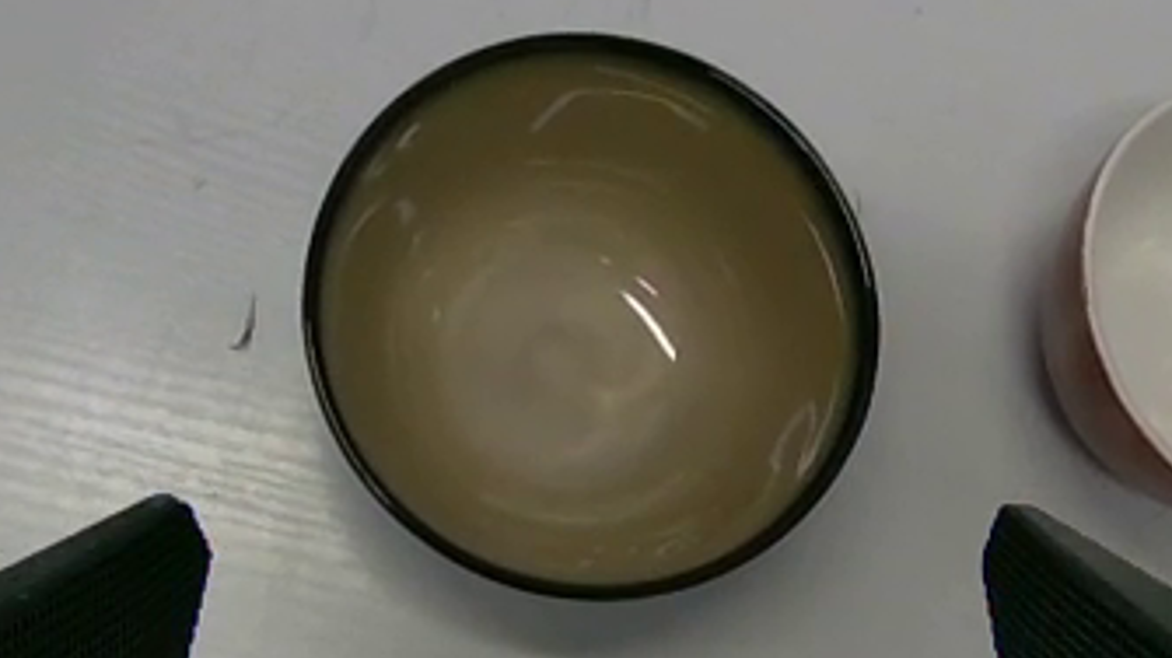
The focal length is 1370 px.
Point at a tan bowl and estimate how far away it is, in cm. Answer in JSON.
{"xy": [586, 316], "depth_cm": 34.0}
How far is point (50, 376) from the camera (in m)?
0.325
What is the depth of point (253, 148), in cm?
34.8
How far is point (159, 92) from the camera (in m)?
0.346
